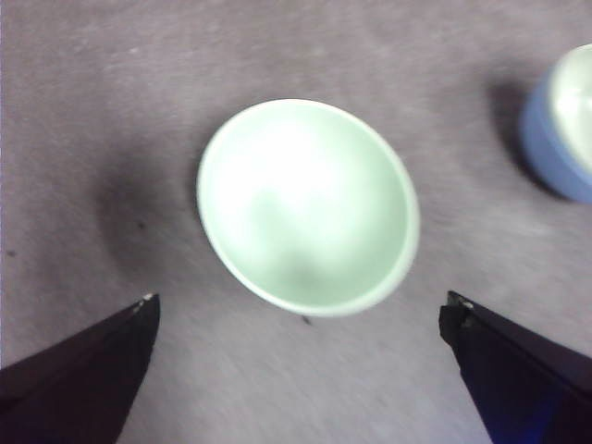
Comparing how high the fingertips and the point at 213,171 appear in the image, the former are lower.
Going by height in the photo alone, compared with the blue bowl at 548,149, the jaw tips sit lower.
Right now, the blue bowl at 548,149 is 30.4 centimeters from the gripper tips.
